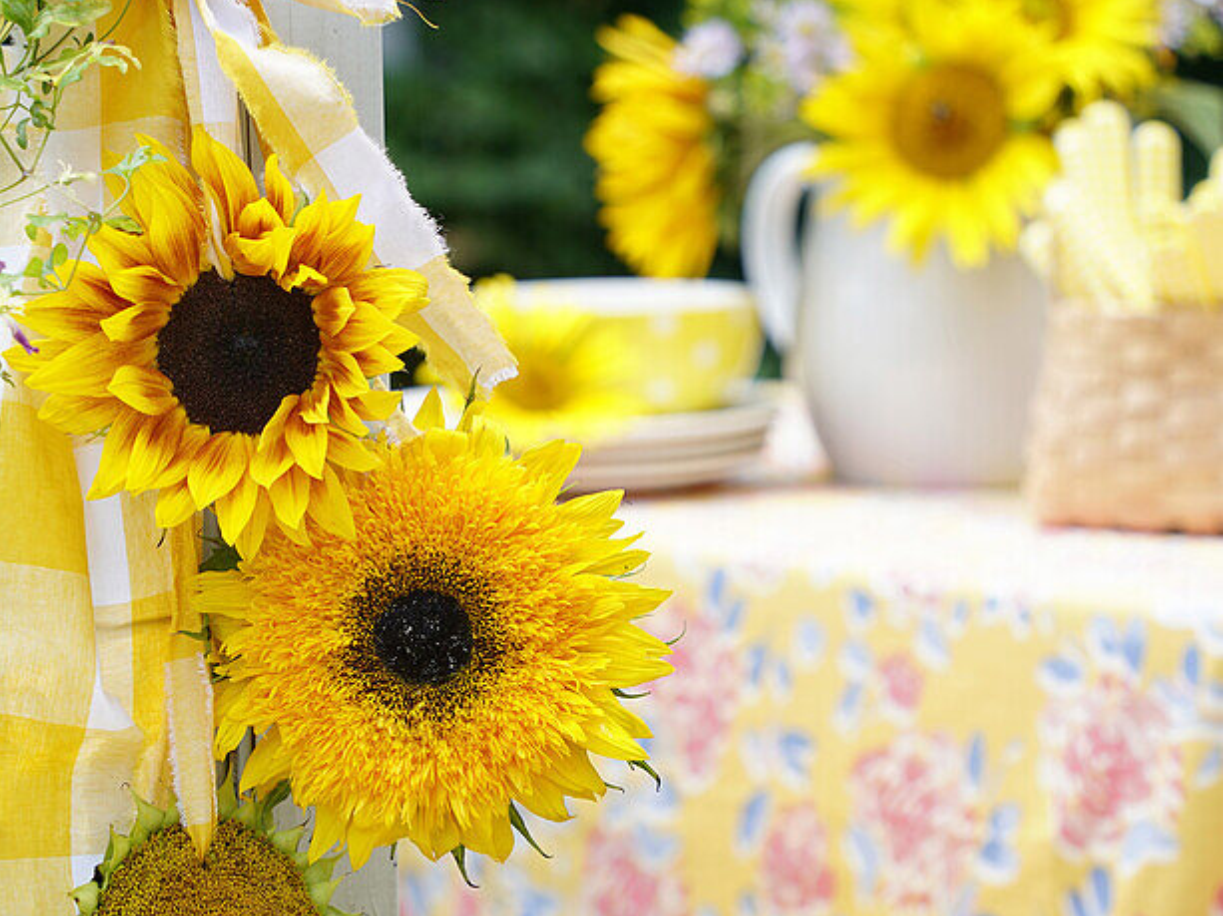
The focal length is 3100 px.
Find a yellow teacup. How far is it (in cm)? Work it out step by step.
Location: (657, 332)
Endpoints: (503, 290), (757, 362)
Size in the image = sqrt((757 - 503)^2 + (362 - 290)^2) = 264 px
Actual size: about 14.7 cm
Distance from the camera = focal length * actual size / size in the image = 3100 * 14.7 / 264 = 172.6 cm
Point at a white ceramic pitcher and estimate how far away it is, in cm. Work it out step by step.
Location: (894, 340)
Endpoints: (749, 190), (1018, 479)
Size in the image = sqrt((1018 - 749)^2 + (479 - 190)^2) = 395 px
Actual size: about 22.2 cm
Distance from the camera = focal length * actual size / size in the image = 3100 * 22.2 / 395 = 174.2 cm
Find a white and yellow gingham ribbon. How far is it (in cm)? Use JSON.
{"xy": [298, 76], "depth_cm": 87.6}
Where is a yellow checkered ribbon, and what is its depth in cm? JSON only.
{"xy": [118, 679], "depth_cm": 89.7}
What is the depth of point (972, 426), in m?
1.750
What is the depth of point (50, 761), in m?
0.901
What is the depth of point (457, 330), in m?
0.901
